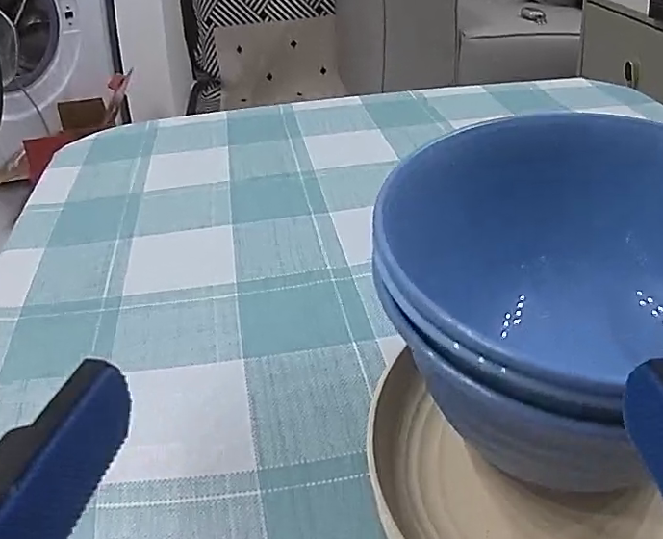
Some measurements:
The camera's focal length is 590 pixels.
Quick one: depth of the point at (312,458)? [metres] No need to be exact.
Approx. 0.26 meters
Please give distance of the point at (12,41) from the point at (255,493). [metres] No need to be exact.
Approx. 1.35 meters
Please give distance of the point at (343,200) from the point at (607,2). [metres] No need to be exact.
Approx. 0.87 meters
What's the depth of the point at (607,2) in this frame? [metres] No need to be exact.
Approx. 0.98 meters
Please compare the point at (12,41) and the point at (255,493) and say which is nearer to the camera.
The point at (255,493)
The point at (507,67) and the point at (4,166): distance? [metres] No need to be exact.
Approx. 1.32 meters
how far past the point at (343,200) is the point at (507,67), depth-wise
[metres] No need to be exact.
Approx. 0.85 meters
